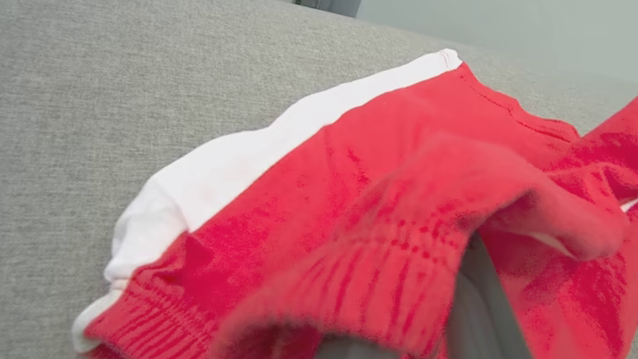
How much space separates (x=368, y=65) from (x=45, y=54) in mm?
175

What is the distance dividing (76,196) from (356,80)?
0.537ft

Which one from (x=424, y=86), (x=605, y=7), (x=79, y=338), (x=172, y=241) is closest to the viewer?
(x=79, y=338)

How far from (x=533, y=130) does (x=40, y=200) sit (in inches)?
10.81

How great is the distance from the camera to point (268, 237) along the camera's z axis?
0.178 m

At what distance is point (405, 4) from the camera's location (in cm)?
69.7

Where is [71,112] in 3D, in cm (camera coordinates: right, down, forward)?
(-10.1, -2.9, 20.2)

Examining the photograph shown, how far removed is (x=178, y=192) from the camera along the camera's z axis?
17.9cm

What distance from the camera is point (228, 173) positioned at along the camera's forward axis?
191 mm

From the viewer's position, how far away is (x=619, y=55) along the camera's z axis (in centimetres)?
84.3

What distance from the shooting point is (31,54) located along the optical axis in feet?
0.715

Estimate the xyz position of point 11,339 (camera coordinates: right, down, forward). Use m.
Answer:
(-0.089, 0.047, 0.146)

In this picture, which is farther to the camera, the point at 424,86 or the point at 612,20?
the point at 612,20

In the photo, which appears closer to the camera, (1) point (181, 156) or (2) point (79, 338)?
(2) point (79, 338)

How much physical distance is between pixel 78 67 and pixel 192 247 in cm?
11.3

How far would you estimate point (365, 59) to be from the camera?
0.300 meters

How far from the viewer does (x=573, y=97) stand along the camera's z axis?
373 mm

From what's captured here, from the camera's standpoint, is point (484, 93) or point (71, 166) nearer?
point (71, 166)

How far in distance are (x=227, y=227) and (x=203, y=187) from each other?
0.065 ft

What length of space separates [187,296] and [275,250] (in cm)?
3.4

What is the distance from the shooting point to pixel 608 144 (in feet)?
0.583

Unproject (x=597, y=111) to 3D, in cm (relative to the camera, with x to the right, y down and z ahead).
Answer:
(26.4, -6.5, 37.2)

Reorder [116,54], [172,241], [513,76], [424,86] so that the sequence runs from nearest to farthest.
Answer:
1. [172,241]
2. [116,54]
3. [424,86]
4. [513,76]
